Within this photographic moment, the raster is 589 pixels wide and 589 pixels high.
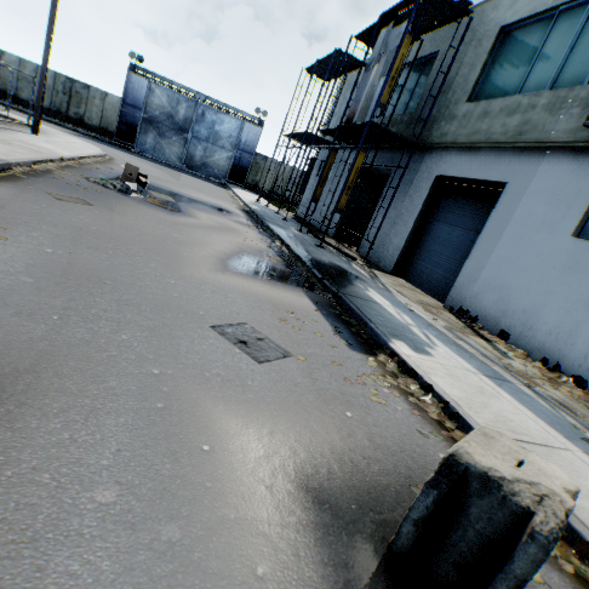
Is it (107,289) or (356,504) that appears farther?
(107,289)

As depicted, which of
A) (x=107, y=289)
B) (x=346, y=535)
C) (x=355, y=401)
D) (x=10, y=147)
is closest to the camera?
(x=346, y=535)

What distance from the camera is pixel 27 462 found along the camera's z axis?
2149mm

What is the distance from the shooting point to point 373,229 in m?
17.8

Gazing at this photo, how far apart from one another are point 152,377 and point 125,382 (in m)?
0.26

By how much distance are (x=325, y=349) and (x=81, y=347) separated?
3275 mm

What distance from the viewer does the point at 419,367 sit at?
5.82 metres

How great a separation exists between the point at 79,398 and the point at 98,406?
0.16 metres

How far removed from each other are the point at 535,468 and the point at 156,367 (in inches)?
121

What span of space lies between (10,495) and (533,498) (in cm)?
286

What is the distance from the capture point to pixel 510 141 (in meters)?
11.6

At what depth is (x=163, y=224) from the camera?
9591mm

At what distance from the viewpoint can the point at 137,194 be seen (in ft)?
40.1

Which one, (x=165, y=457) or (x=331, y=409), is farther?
(x=331, y=409)

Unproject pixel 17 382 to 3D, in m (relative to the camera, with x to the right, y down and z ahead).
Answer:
(-2.02, 0.64, 2.71)

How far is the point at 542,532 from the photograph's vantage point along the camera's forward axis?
2.03 meters

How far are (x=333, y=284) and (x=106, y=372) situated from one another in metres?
6.75

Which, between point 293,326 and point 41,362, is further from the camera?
point 293,326

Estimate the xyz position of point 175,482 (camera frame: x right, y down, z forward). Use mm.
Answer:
(-770, 1214, 2414)

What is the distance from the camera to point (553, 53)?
1131 centimetres

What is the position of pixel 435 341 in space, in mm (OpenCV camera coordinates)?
(2773, 937, 7763)

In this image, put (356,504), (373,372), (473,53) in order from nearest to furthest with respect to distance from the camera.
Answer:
1. (356,504)
2. (373,372)
3. (473,53)

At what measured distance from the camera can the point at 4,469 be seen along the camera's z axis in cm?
205
